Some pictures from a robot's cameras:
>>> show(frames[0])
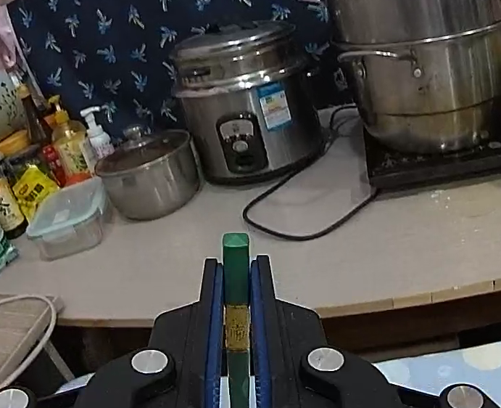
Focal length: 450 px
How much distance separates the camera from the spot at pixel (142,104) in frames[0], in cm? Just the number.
110.9
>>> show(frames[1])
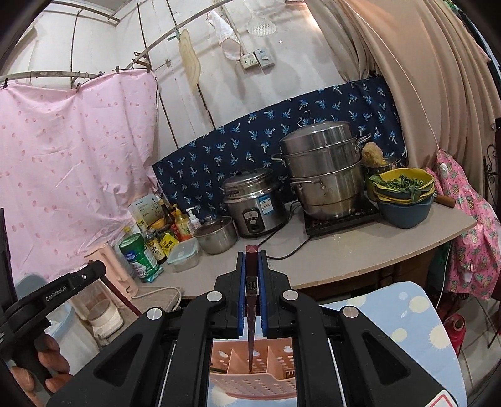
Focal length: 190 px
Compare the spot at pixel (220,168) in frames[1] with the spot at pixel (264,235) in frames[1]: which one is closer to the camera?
spot at pixel (264,235) in frames[1]
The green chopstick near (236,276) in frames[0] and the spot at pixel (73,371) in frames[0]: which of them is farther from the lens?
spot at pixel (73,371) in frames[0]
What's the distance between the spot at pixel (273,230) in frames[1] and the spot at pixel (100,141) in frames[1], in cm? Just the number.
100.0
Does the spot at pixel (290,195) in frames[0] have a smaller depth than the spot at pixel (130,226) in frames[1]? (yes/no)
Yes.
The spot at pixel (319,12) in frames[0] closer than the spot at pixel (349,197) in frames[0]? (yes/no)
No.
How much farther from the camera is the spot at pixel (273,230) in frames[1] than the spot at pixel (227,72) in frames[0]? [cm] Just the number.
10.8
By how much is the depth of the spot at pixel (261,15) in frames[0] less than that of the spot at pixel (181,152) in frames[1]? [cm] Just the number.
14.0
